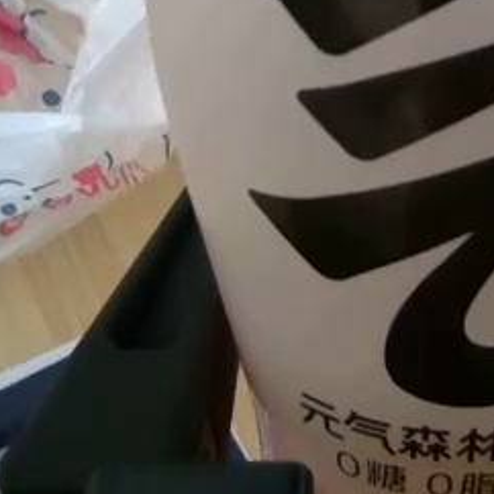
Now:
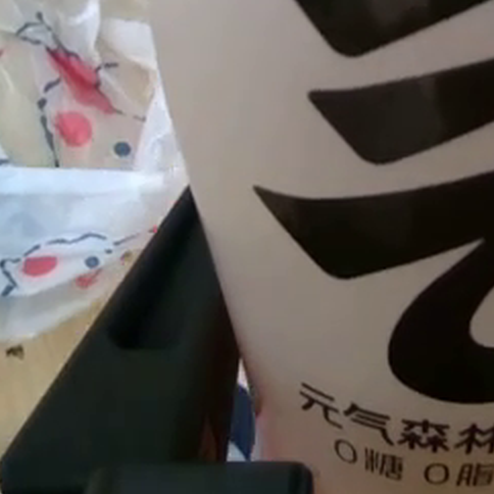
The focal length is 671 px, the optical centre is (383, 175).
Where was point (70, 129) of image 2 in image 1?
out of view
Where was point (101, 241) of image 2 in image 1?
[18, 187]
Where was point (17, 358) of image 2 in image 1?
out of view
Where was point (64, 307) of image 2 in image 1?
out of view
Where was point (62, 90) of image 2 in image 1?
out of view
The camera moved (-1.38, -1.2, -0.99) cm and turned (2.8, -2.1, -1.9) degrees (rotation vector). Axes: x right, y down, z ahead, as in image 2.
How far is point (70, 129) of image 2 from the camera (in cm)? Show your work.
Same point in image 1: out of view, so can't triangulate
Depth by eye ≈ 30.7 cm
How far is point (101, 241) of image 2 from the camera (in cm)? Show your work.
Same point in image 1: (18, 187)
Lens distortion: small
Without the rotation = (18, 187) rotated by (-2.8, 2.1, 1.9) degrees = (48, 208)
Disparity in x = 48 - 101 = -53 px
Pixels from centre = 48 - 383 = -335 px
Depth = (focal length × move right - pixels from centre × move ahead) / disparity = (671 × (-1.38) - (-335) × (-0.99)) / (-53) = (-925.98 - 331.65) / (-53) = -1257.63 / (-53) = 23.7 cm
